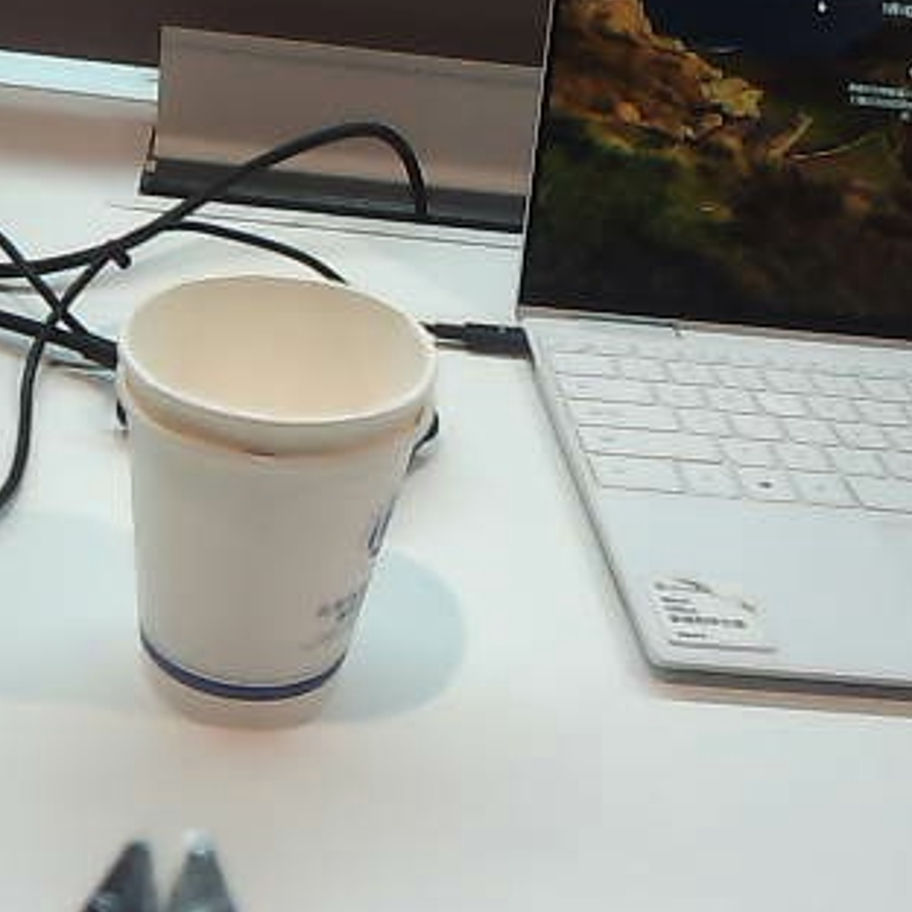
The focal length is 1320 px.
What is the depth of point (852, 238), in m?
0.547
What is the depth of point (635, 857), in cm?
30.6
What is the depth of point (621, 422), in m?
0.469
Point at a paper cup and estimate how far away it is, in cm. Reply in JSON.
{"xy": [270, 492], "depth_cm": 28.4}
